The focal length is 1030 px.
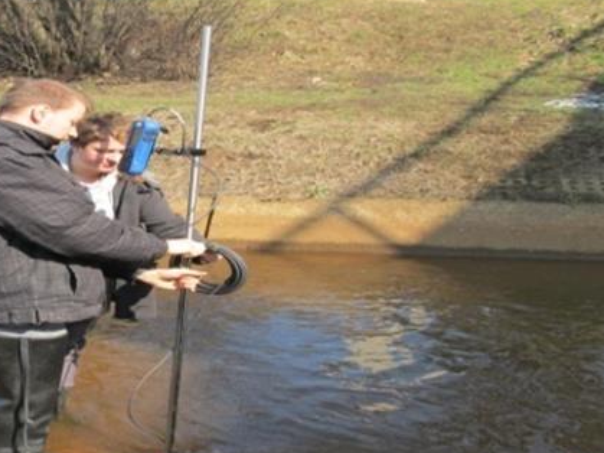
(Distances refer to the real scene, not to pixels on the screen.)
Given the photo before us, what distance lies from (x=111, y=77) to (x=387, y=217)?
8.84m

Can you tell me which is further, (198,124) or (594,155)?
(594,155)

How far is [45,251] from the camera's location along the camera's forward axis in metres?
3.89

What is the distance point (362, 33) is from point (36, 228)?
16.3 metres

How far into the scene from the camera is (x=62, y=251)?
12.5ft

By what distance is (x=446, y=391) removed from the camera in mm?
6007

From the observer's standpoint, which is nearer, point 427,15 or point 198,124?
point 198,124

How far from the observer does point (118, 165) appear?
425 cm

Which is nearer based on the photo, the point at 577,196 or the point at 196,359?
the point at 196,359

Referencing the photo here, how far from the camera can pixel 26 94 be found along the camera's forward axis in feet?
12.8

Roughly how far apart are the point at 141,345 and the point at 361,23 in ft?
46.6

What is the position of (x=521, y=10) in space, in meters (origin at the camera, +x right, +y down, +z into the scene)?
(3.98, -3.98, 19.94)

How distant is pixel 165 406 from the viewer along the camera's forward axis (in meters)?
5.64

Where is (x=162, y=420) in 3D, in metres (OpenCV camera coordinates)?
(-0.74, 1.03, 5.42)

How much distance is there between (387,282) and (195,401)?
127 inches

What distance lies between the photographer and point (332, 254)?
957 cm

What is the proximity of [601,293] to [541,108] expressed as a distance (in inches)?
199

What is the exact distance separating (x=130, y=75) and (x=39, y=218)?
1423cm

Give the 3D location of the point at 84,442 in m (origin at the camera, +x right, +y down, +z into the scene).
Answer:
(-1.09, 1.08, 5.06)

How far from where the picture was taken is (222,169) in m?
11.2

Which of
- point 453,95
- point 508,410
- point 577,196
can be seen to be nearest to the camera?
point 508,410

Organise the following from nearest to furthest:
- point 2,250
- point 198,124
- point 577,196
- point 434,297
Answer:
point 2,250
point 198,124
point 434,297
point 577,196

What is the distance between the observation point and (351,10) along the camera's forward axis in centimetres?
2079
